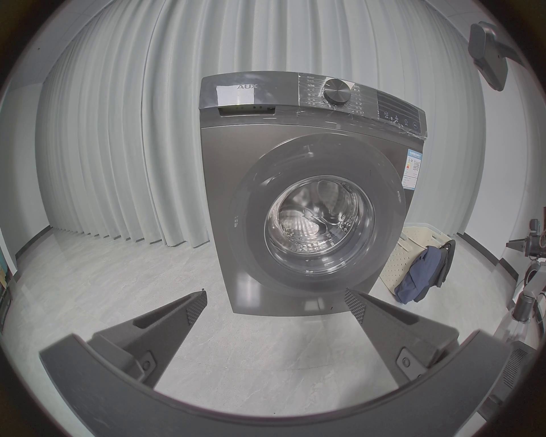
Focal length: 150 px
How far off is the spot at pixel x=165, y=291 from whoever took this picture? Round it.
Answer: Its depth is about 66 cm.
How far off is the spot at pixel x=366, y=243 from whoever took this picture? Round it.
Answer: Its depth is about 38 cm.
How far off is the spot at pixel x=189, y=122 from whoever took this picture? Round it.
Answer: Its depth is about 72 cm.
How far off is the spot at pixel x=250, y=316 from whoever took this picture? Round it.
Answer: Its depth is about 60 cm.
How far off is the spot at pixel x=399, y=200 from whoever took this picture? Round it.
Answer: Its depth is about 30 cm.
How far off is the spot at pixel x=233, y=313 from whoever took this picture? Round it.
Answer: Its depth is about 60 cm.
